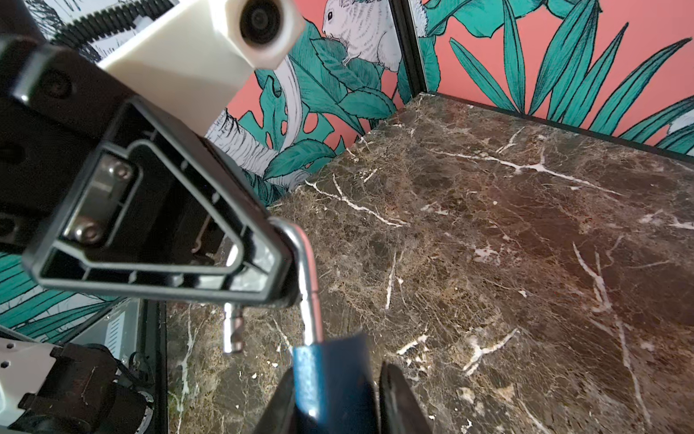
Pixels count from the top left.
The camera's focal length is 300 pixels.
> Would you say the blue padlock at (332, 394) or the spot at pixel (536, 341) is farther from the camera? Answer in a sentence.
It would be the spot at pixel (536, 341).
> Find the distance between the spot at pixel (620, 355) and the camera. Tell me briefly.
Close to 28 cm.
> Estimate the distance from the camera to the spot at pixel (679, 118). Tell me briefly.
About 39 cm.
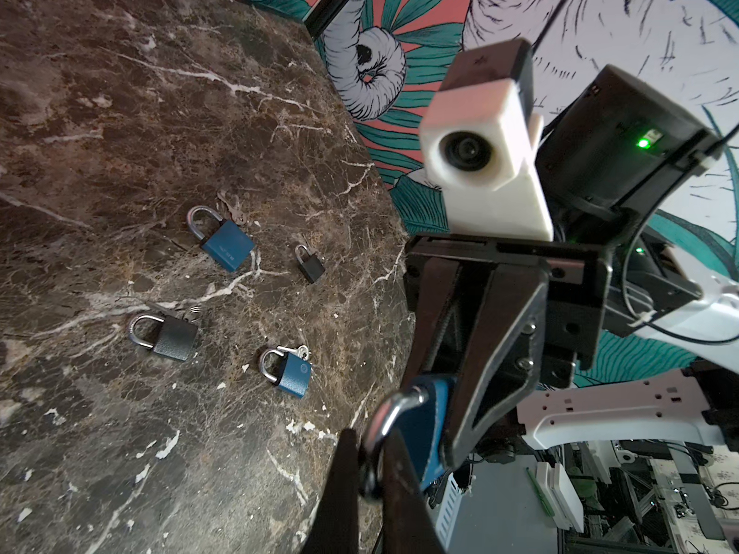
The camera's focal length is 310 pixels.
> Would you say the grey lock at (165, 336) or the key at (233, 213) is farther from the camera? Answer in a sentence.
It would be the key.
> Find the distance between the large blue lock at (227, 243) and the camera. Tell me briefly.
Close to 33 cm.
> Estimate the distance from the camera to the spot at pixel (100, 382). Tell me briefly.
About 24 cm.
